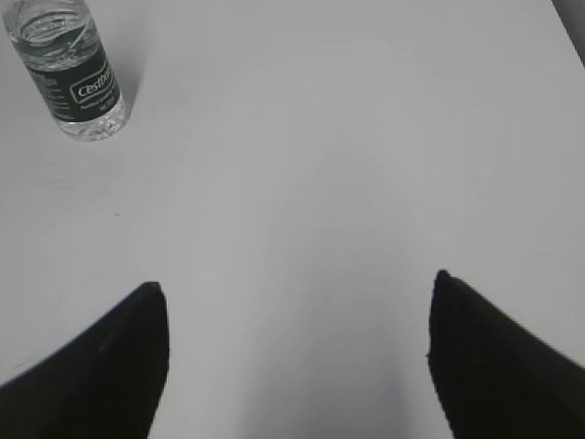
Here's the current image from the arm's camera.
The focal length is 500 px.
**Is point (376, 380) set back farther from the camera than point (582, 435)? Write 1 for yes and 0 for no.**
1

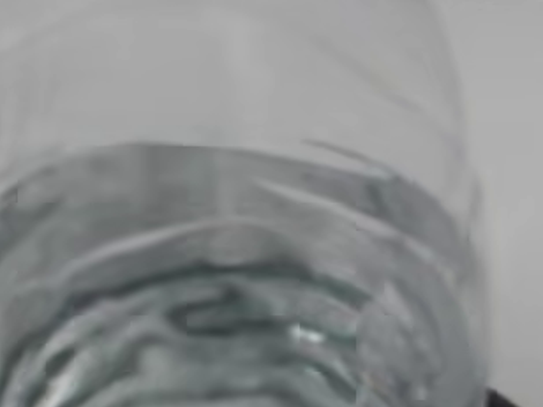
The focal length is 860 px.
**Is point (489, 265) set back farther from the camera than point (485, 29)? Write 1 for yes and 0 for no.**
0

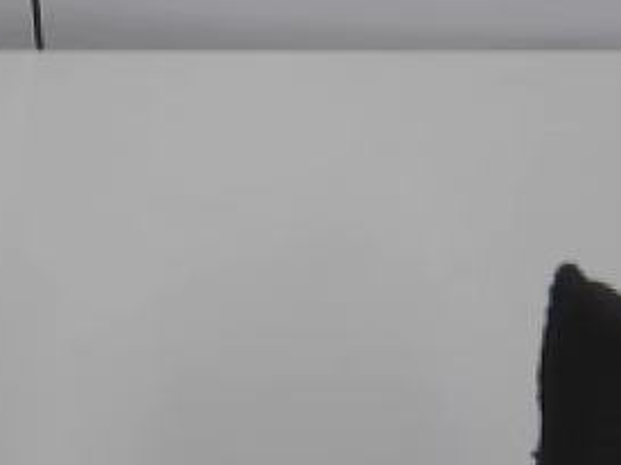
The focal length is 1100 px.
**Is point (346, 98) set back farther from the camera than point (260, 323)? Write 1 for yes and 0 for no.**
1

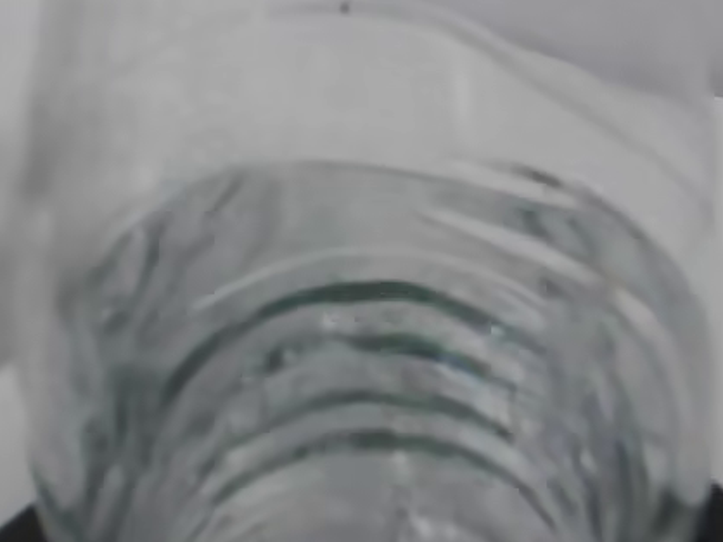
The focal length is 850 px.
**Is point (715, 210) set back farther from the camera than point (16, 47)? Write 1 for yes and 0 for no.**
0

